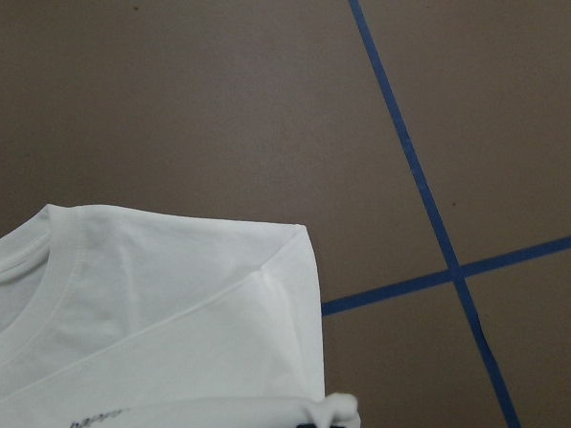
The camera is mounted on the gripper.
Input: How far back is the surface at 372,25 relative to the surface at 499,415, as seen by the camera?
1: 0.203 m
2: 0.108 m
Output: 2: 0.108 m
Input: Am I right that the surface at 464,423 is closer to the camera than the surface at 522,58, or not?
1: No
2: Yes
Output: 2: Yes
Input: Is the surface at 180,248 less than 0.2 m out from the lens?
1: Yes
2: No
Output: 2: No
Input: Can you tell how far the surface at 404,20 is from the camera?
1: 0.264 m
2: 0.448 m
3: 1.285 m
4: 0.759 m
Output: 2: 0.448 m
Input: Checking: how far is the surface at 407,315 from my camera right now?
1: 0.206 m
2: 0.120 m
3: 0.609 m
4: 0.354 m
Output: 4: 0.354 m
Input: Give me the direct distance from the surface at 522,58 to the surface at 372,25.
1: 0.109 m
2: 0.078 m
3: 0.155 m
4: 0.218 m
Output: 3: 0.155 m
